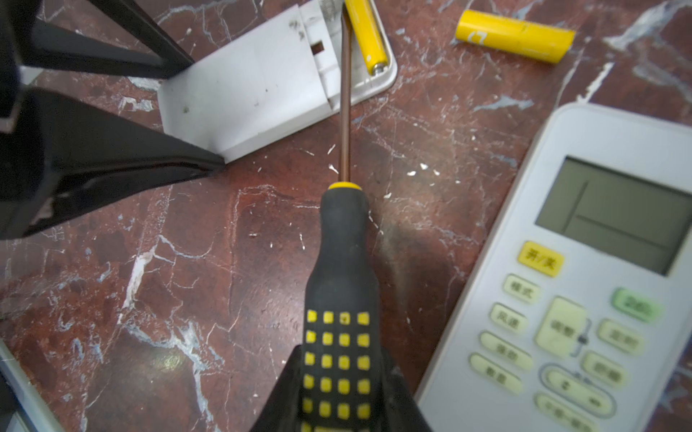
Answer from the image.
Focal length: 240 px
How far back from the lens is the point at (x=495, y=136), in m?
0.106 m
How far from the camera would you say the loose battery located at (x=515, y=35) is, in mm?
100 mm
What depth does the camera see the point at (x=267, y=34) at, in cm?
12.2 cm
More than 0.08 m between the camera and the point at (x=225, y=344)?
yes
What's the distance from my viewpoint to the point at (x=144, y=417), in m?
0.146 m
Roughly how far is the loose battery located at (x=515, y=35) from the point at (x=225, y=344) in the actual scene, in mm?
194 mm
